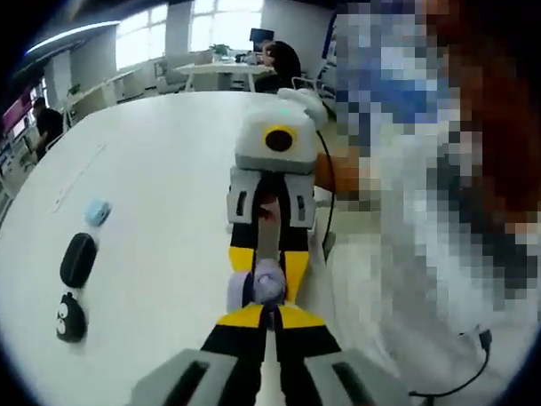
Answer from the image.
Camera distance of the surface at (115, 156), in inches?
13.4 inches
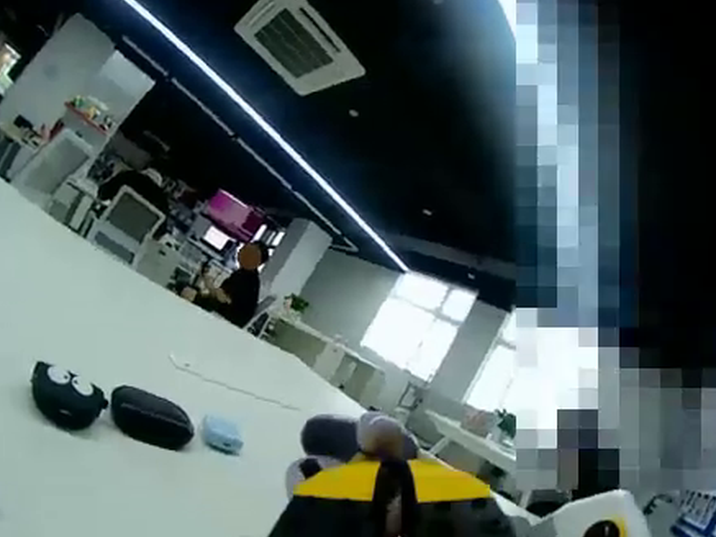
Camera distance of the surface at (158, 462), in inches?
8.3 inches
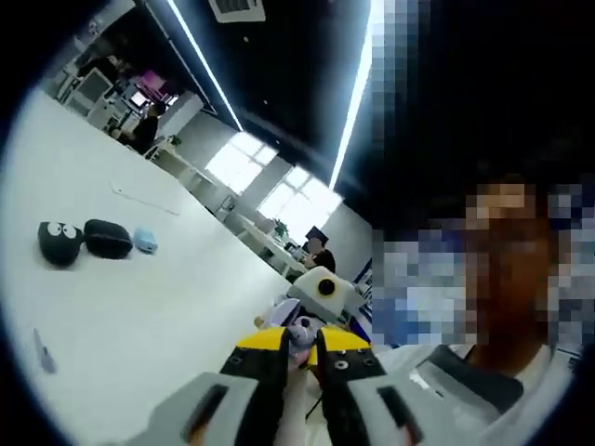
Camera distance of the surface at (198, 245), in inches?
18.2 inches
